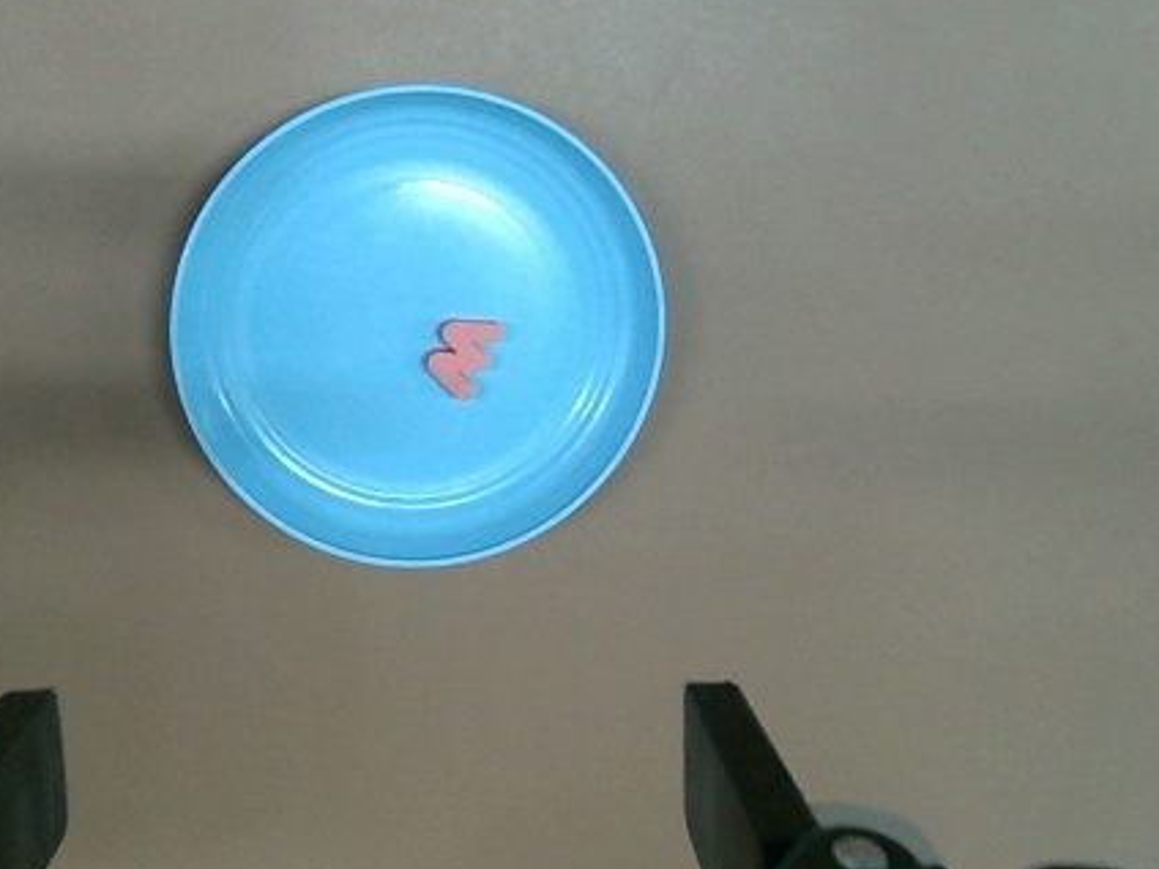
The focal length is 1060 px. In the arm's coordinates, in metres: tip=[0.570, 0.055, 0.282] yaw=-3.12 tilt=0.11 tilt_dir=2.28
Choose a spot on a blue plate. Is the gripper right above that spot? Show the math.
Blue plate: at (419, 296)
Going straight down, the gripper lands at: (366, 328)
Offset right in the picture ~ 0.022 m
Offset up in the picture ~ 0.013 m
Picture right, in the arm's axes = (cos(yaw), sin(yaw)) = (cos(-3.12), sin(-3.12)) = (-1.000, -0.022)
Picture up, in the arm's axes = (-sin(yaw), cos(yaw)) = (0.022, -1.000)
Move = offset right * picture right + offset up * picture up = 0.022 * (-1.000, -0.022) + 0.013 * (0.022, -1.000) = (-0.022, -0.013) m
Goal = tip + move = (0.570, 0.055) + (-0.022, -0.013) = (0.548, 0.042) m
Distance to move = sqrt((-0.022)**2 + (-0.013)**2) = 0.026 m
Lined up (within 0.02 m)? 0.026 >= 0.02, so no
